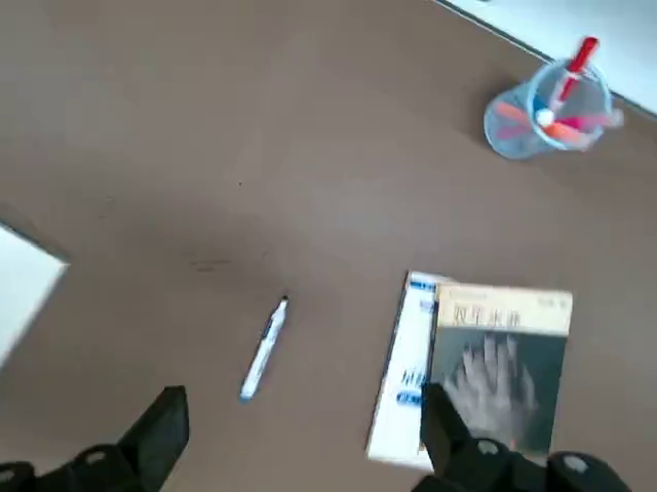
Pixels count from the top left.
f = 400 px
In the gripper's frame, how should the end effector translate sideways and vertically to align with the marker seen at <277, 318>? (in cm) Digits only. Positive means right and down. [-5.5, 6.8]
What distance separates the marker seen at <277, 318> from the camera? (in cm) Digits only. 48.0
